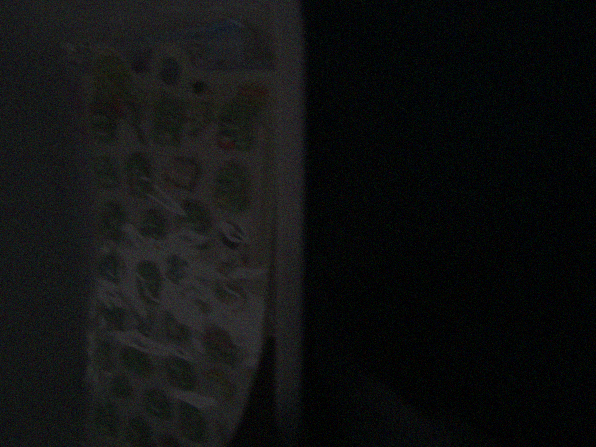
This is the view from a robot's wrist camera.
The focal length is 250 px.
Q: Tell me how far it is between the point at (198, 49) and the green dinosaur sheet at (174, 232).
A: 7.3 centimeters.
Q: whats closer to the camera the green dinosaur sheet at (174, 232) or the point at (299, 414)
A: The point at (299, 414).
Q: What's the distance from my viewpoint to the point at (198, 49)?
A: 9.5 centimeters.
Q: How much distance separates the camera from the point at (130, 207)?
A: 11.3 centimeters.
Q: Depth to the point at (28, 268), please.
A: 12.0 centimeters.
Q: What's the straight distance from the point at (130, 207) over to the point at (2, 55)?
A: 8.0 centimeters.
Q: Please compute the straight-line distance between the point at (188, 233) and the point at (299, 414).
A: 7.9 centimeters.
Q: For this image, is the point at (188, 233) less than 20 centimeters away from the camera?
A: Yes.
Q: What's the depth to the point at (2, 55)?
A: 9.5 centimeters.
